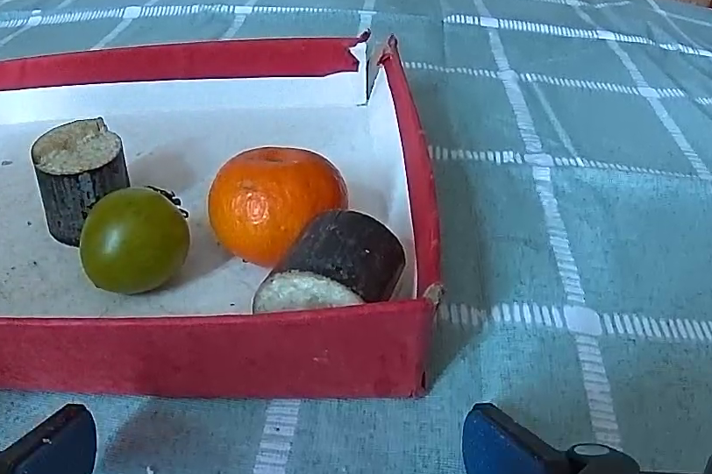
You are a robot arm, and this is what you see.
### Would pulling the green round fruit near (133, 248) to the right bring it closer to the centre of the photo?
yes

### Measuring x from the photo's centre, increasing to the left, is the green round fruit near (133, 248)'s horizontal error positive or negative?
positive

